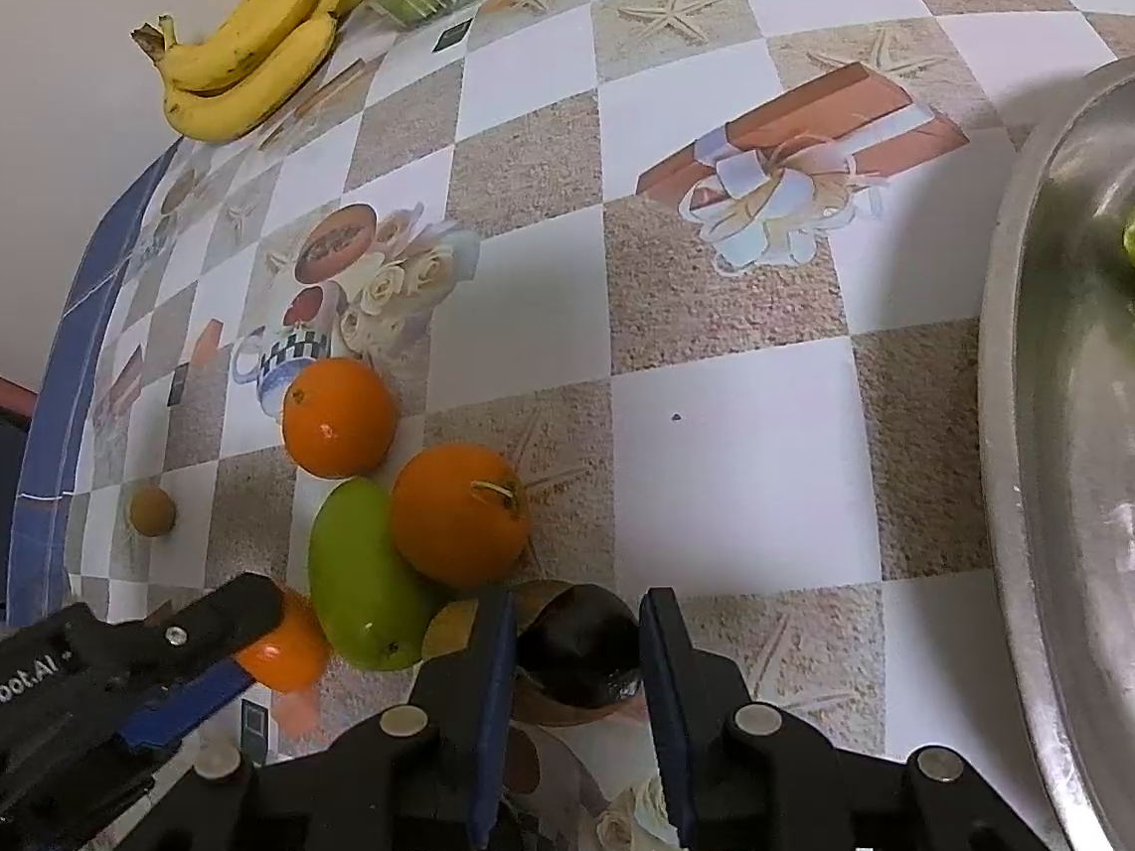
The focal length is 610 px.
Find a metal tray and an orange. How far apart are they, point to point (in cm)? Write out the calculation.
Metal tray: at (1071, 563), depth ≈ 9.6 cm
Orange: at (460, 513), depth ≈ 14.5 cm
Offset in the image plane ≈ 13.4 cm
Depth offset = 14.5 - 9.6 = 4.9 cm
Distance = √(offset in the image plane² + depth offset²) = √(13.4² + 4.9²) = 14.3 cm
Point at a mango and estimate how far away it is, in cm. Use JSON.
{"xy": [361, 573], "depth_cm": 15.1}
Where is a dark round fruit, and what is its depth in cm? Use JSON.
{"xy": [579, 647], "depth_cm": 11.8}
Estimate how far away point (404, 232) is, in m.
0.229
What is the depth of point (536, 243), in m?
0.194
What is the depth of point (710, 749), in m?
0.074
